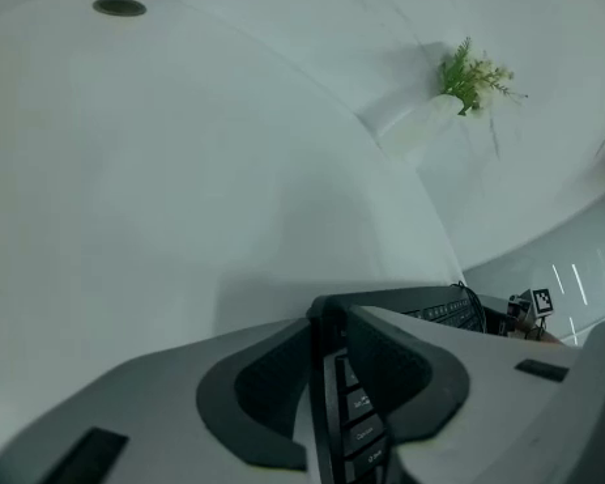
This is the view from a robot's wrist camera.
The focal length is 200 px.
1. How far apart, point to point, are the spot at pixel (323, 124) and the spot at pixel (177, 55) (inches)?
8 inches.
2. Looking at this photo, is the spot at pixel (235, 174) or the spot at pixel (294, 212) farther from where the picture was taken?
The spot at pixel (294, 212).
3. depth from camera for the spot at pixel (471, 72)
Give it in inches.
8 inches.
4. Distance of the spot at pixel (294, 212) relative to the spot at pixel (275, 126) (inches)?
4 inches.
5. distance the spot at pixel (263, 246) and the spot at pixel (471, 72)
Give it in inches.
17 inches.
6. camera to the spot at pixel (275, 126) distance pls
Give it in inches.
8 inches.
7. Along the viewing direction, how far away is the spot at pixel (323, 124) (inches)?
10 inches.
